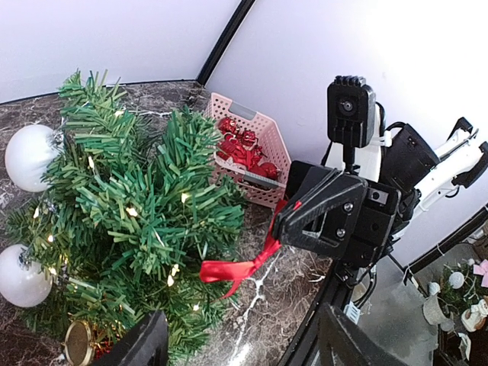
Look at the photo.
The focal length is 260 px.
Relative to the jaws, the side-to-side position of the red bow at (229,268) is 0.3 inches left.
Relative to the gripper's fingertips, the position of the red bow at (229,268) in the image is higher.
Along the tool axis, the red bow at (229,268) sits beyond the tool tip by 1.9 inches.
